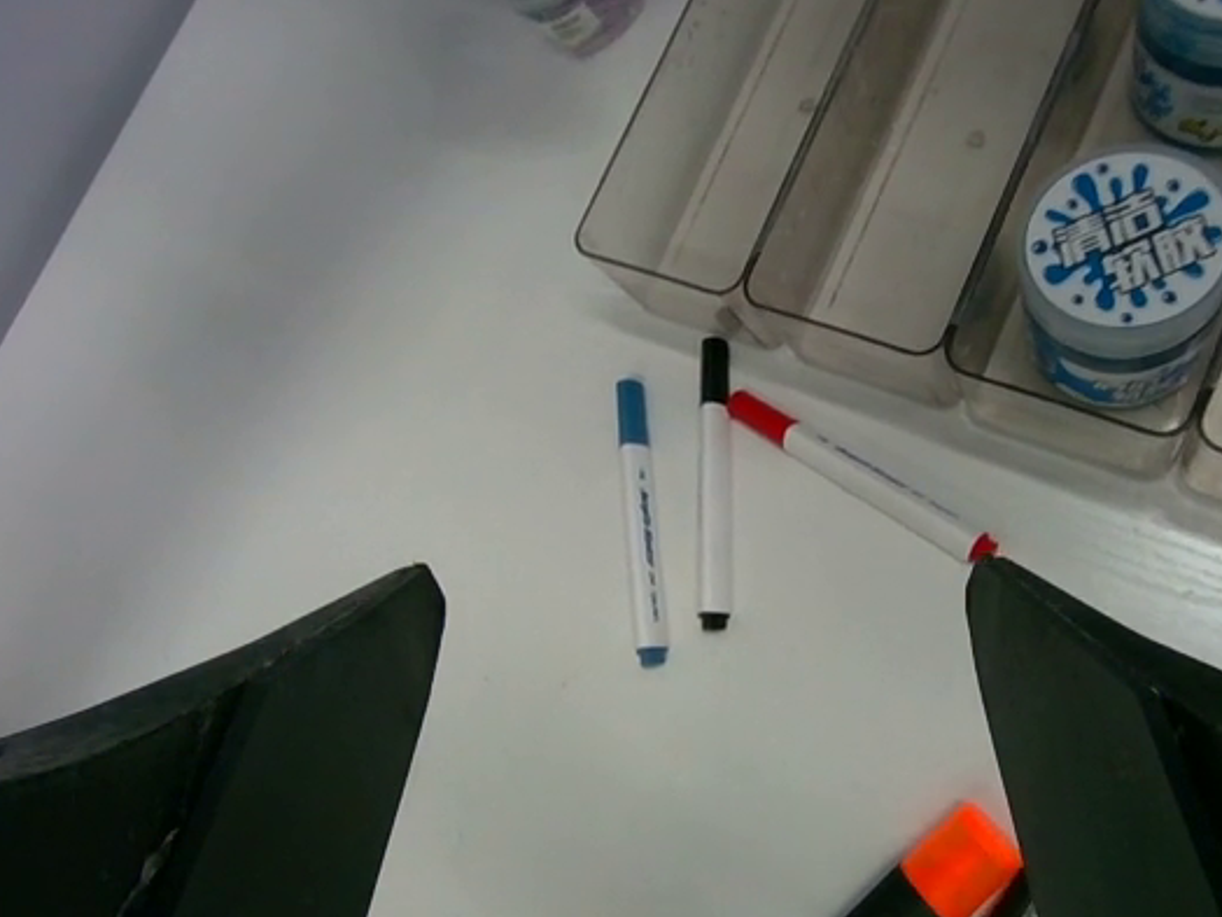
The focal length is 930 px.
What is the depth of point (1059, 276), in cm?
27.8
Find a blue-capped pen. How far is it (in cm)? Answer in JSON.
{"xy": [640, 516], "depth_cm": 38.5}
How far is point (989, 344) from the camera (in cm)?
34.9
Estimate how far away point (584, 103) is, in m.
0.463
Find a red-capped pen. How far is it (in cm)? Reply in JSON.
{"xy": [859, 477], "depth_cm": 35.5}
